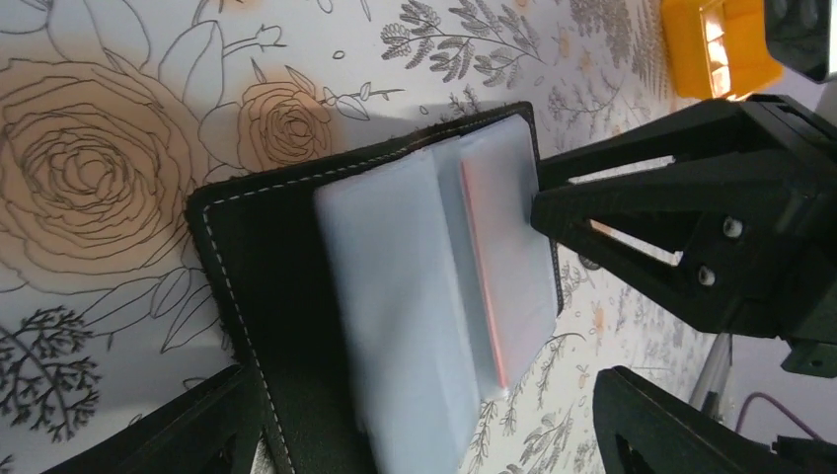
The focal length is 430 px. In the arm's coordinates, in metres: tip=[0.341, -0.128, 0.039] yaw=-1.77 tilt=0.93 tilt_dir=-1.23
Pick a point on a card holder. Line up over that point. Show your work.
Card holder: pixel (251, 214)
Spot straight below the gripper: (378, 374)
Offset right in the picture ≈ -0.029 m
Offset up in the picture ≈ 0.040 m
Picture right, in the arm's axes = (cos(yaw), sin(yaw)) = (cos(-1.77), sin(-1.77)) = (-0.198, -0.980)
Picture up, in the arm's axes = (-sin(yaw), cos(yaw)) = (0.980, -0.198)
Move = offset right × picture right + offset up × picture up = -0.029 × (-0.198, -0.980) + 0.040 × (0.980, -0.198) = (0.045, 0.021) m
Goal = tip + move = (0.341, -0.128) + (0.045, 0.021) = (0.386, -0.107) m
Distance to move = √(0.045² + 0.021²) = 0.050 m
Lined up before moving (within 0.02 m)? 0.050 ≥ 0.02, so no
